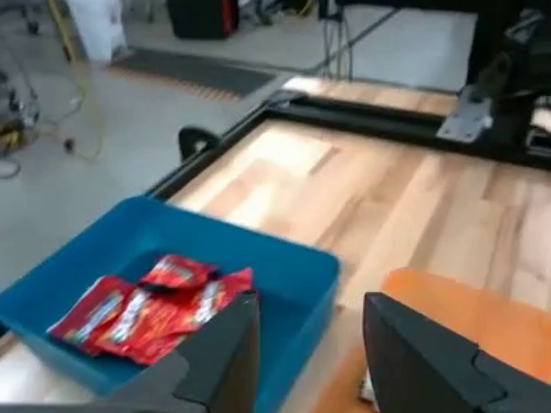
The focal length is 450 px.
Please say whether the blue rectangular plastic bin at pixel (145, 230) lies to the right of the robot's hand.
nope
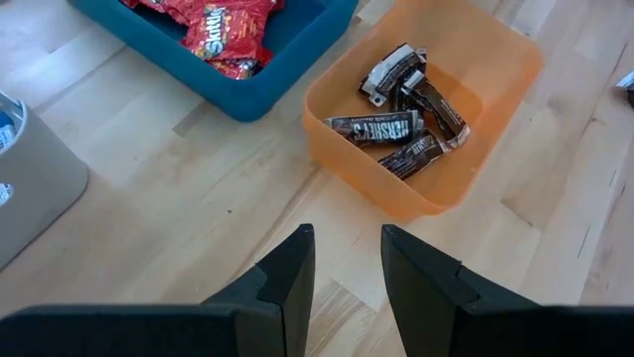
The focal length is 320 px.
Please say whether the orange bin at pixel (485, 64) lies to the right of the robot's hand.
yep
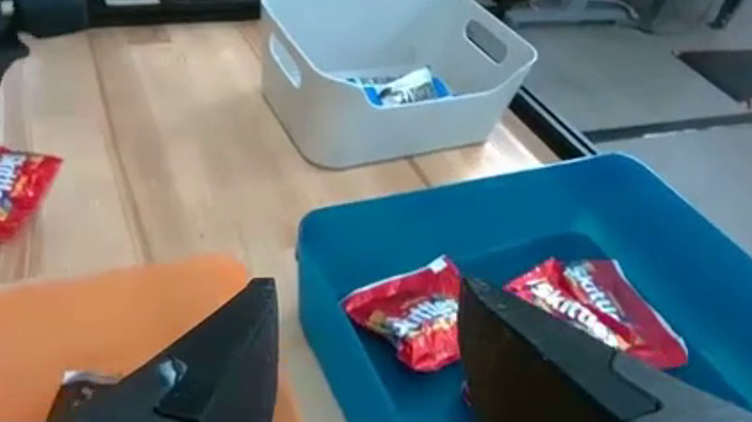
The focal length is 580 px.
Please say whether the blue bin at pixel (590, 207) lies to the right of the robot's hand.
yep
